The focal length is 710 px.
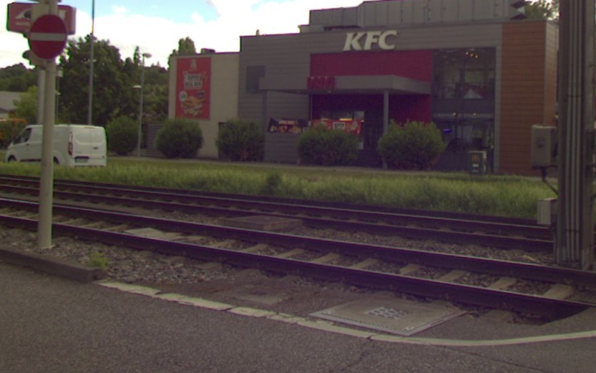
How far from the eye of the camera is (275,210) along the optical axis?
42.0ft

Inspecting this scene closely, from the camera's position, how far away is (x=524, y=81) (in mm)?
36128

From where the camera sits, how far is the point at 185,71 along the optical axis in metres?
48.2

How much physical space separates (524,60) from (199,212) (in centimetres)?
2742

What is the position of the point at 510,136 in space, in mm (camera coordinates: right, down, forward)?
(11109, -2530, 36752)

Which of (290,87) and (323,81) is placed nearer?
(323,81)

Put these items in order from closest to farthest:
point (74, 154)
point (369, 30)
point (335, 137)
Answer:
point (74, 154) < point (335, 137) < point (369, 30)

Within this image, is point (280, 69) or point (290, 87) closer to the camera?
point (290, 87)

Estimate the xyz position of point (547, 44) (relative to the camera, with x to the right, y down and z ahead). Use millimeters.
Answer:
(12933, -7137, 35909)

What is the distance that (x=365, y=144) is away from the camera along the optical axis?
4019 cm

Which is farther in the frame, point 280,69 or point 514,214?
point 280,69

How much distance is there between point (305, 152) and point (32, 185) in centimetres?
1849

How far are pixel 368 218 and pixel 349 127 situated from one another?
81.3 feet

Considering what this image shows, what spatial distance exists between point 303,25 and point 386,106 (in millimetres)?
14423

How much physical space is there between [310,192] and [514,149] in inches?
939

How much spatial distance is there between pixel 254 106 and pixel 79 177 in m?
24.8

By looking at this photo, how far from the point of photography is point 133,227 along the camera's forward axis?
10.7 m

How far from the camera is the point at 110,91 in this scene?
5485 centimetres

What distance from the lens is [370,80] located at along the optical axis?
35.1 metres

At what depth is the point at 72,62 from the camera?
54412 mm

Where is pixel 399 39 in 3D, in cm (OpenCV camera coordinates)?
(577, -811, 3971)

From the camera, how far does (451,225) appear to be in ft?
39.9

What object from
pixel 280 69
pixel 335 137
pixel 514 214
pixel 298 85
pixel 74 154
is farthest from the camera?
pixel 280 69
